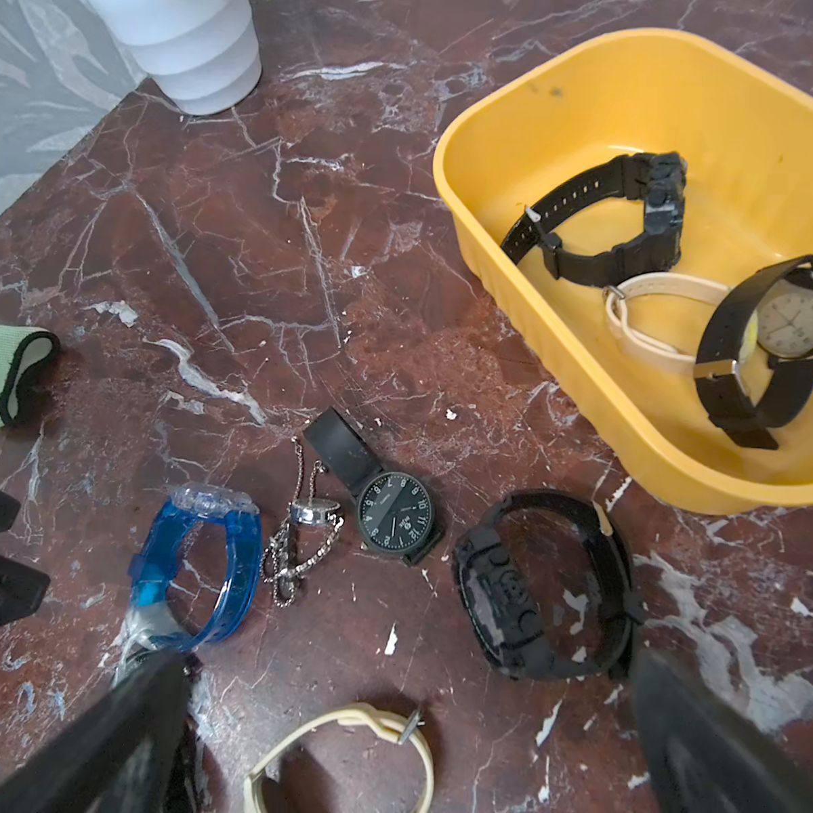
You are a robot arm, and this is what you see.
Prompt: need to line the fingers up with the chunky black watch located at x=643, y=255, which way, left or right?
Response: Right

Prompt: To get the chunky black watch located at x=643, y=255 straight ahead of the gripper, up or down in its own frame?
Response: Up

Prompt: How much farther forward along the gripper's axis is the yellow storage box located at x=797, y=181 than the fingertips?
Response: Approximately 0.194 m

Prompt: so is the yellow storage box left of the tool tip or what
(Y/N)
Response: N

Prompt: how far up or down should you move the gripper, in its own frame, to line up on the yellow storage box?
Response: Up 0.081 m

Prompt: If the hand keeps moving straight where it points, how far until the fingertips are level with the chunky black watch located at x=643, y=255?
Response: Approximately 0.186 m

